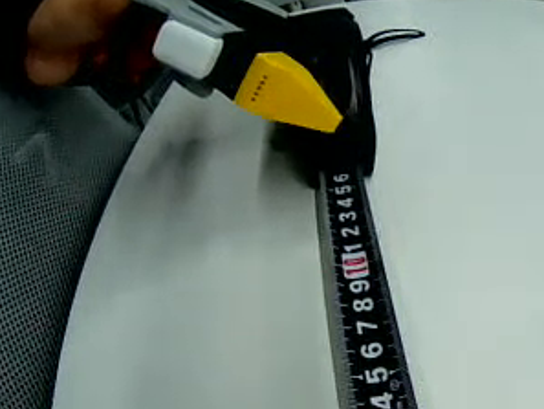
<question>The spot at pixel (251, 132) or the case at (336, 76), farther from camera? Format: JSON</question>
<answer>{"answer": "spot at pixel (251, 132)"}</answer>
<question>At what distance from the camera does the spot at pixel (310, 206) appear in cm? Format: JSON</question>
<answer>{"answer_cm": 20.9}</answer>
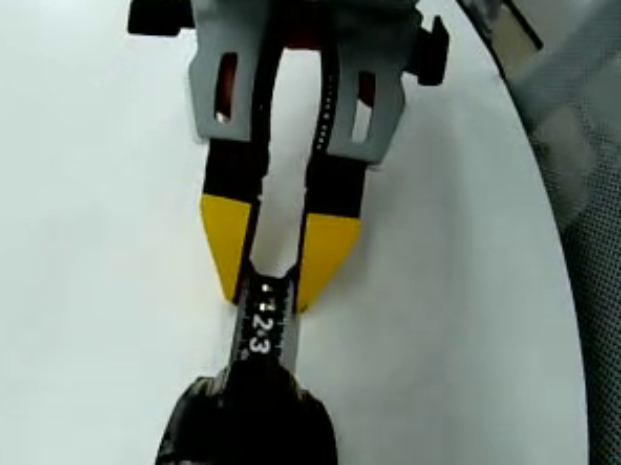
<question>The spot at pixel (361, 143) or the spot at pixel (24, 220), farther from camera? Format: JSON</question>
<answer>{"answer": "spot at pixel (24, 220)"}</answer>
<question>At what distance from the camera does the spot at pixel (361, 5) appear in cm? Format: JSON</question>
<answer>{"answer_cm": 15.4}</answer>
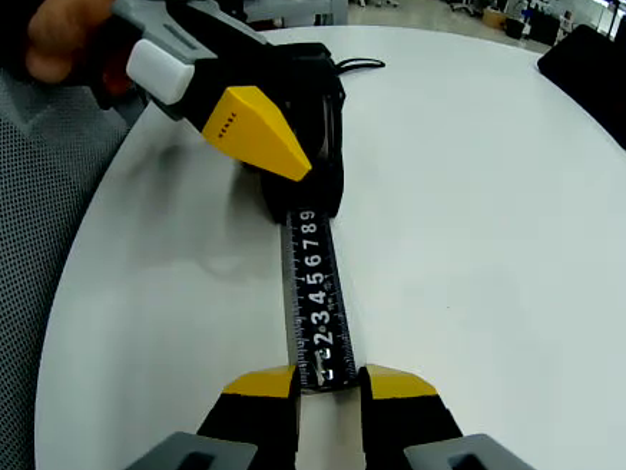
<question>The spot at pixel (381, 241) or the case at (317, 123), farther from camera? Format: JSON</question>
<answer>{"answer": "spot at pixel (381, 241)"}</answer>
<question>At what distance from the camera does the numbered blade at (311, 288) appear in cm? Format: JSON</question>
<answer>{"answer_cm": 13.3}</answer>
